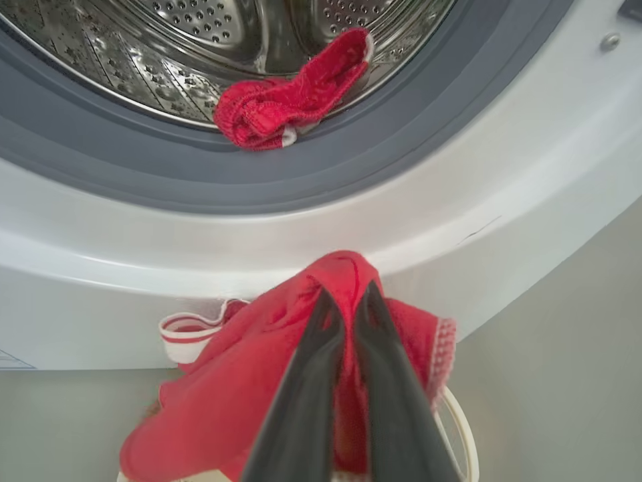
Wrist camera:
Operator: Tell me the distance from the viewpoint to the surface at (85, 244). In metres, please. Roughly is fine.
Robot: about 0.25m
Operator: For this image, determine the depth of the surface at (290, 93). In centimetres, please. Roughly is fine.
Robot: about 22cm
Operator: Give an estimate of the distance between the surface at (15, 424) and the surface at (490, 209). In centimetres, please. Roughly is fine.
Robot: about 55cm
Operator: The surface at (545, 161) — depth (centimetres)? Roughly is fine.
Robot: about 19cm
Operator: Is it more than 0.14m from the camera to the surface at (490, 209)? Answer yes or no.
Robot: yes
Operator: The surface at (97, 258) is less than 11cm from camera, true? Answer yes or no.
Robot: no
